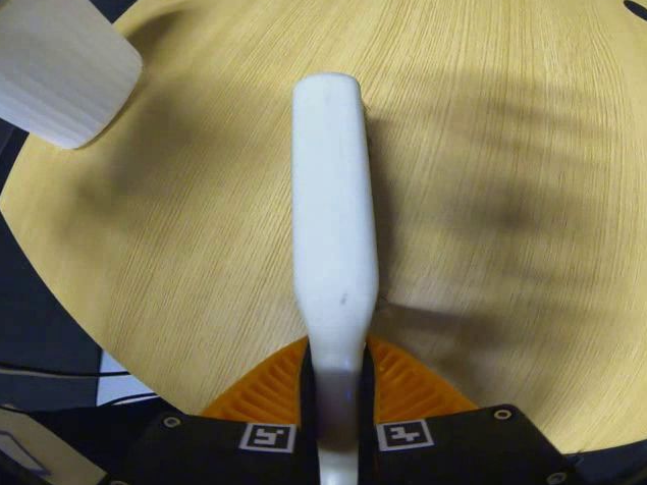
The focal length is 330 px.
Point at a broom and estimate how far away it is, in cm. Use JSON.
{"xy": [333, 198], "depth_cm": 11.5}
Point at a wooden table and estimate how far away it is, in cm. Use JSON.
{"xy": [486, 157], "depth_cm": 15.9}
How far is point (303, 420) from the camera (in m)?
0.076
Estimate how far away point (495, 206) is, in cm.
14.9
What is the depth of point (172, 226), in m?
0.203
